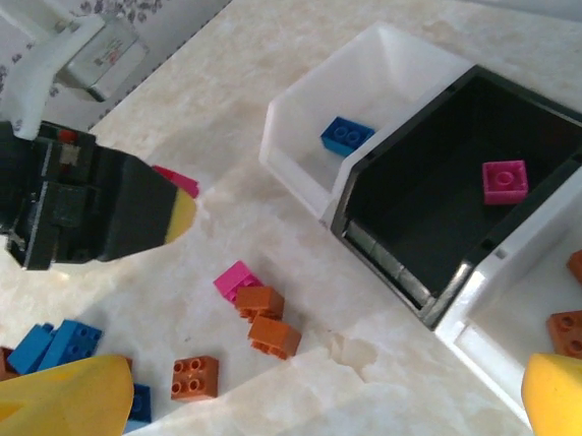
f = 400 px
Is the gripper located left or right of the blue lego @ (344, 135) in the camera view?
left

With the orange brick @ (195, 376) as the goal, is the required motion of the pink lego @ (505, 178) to the left or to the right in the image?
left

The pink lego @ (505, 178) remains still. In the picture, must the orange brick @ (195, 376) travel down or up to get to it?
up

